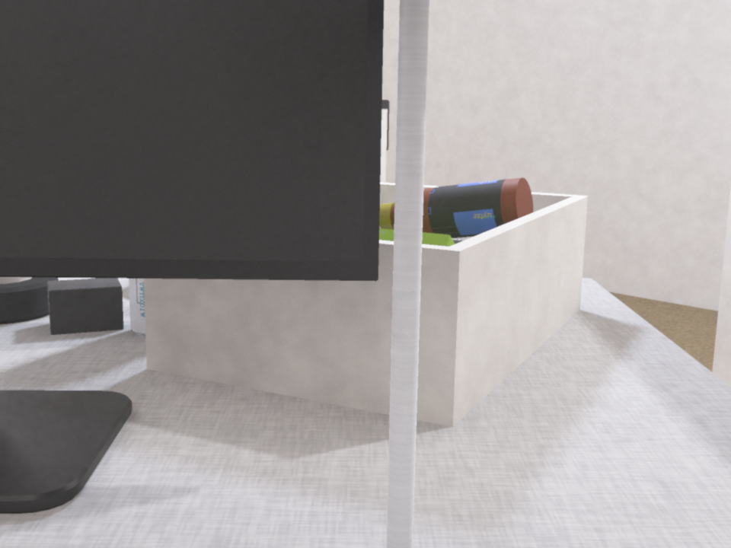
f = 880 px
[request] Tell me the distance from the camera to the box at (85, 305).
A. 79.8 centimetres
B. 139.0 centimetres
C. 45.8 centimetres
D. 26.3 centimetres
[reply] A
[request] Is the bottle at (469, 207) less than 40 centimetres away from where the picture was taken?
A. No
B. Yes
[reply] A
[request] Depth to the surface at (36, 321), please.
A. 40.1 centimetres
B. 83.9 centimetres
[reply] B
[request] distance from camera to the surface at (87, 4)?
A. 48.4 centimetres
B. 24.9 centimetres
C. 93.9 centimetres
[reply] A
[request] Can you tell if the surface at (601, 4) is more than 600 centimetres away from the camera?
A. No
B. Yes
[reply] A
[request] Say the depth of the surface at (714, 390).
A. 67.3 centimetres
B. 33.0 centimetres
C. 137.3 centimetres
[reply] A
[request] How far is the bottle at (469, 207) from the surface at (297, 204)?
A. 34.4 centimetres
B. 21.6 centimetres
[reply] A
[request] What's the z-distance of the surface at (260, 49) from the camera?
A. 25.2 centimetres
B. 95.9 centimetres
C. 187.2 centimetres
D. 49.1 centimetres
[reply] D
